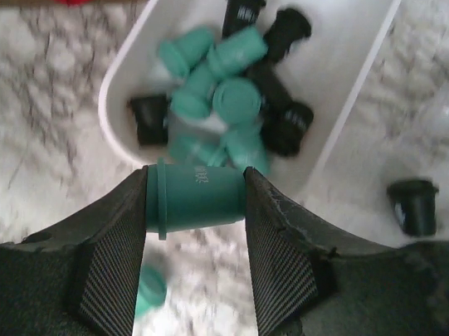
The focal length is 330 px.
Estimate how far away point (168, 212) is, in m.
0.130
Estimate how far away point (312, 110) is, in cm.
26.7
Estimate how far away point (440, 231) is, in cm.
27.9
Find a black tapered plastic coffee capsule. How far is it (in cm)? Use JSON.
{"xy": [246, 2], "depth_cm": 27.0}
